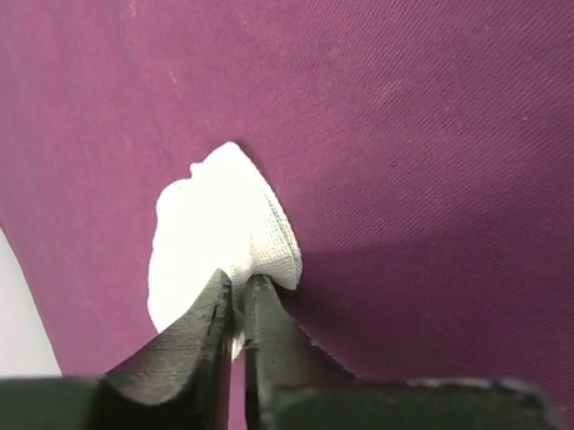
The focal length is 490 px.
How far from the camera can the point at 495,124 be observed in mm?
85

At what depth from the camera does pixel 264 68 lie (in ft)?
0.386

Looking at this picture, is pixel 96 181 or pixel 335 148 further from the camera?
pixel 96 181

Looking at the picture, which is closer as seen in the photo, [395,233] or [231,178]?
[395,233]

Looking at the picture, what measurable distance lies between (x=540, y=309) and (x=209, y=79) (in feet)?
0.319

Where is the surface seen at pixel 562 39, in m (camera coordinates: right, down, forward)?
(0.041, -0.026, 0.073)

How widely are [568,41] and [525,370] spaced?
0.061 m

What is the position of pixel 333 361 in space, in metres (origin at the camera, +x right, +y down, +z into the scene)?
(0.008, 0.024, 0.082)

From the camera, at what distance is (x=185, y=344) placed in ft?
0.290

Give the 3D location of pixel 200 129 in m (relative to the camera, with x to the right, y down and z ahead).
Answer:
(-0.026, -0.026, 0.144)

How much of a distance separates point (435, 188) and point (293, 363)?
44 mm

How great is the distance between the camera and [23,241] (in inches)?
13.10

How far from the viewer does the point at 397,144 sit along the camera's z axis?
0.100 metres

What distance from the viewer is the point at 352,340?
128 mm

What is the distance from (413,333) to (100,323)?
0.663ft

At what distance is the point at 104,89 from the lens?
17.8 cm

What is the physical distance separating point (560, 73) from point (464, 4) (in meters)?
0.019

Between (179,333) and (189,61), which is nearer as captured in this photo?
(179,333)

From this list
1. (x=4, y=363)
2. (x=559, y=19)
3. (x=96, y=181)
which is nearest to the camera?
(x=559, y=19)

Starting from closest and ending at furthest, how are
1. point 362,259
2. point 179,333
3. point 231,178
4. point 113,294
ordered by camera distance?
point 179,333, point 362,259, point 231,178, point 113,294

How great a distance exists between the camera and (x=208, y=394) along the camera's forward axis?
63 mm

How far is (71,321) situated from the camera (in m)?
0.306
